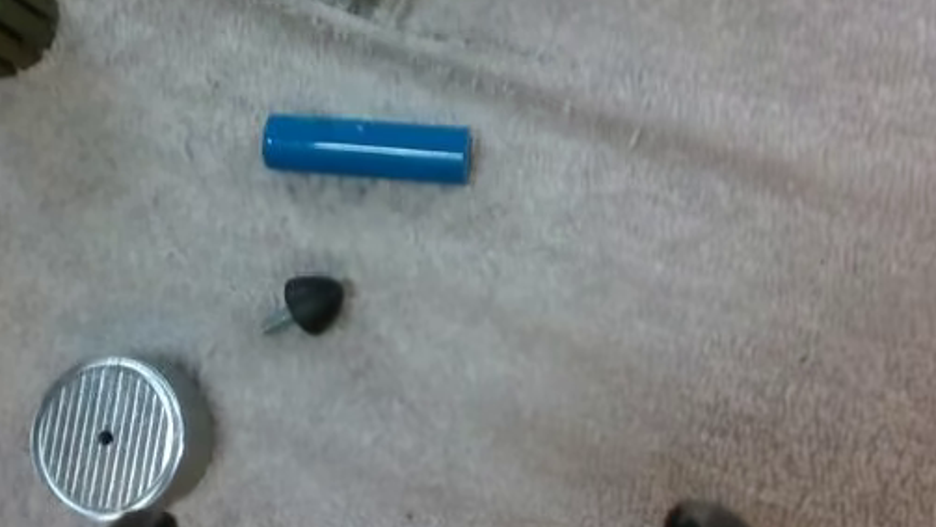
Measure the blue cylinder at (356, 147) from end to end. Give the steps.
Real size ≈ 6.5 cm
Endpoints: (262, 140), (468, 156)
Size in pixels = √((468 − 262)² + (156 − 140)²) = 207 px
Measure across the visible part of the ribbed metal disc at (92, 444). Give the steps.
Real size ≈ 4.9 cm
Endpoints: (35, 464), (181, 413)
Size in pixels = √((181 − 35)² + (464 − 413)²) = 155 px
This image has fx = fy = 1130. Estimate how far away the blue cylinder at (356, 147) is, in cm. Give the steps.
Distance from the camera = focal length × real size ÷ size in pixels = 1130 × 6.5 ÷ 207 = 35.5 cm
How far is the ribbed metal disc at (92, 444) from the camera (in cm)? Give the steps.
Distance from the camera = focal length × real size ÷ size in pixels = 1130 × 4.9 ÷ 155 = 35.7 cm
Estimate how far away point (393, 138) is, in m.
0.351
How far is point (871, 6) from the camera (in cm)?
34.0
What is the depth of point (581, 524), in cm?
34.2
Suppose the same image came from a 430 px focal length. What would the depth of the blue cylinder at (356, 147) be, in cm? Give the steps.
Distance from the camera = focal length × real size ÷ size in pixels = 430 × 6.5 ÷ 207 = 13.5 cm
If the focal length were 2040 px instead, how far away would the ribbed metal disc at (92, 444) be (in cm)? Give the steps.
Distance from the camera = focal length × real size ÷ size in pixels = 2040 × 4.9 ÷ 155 = 64.5 cm
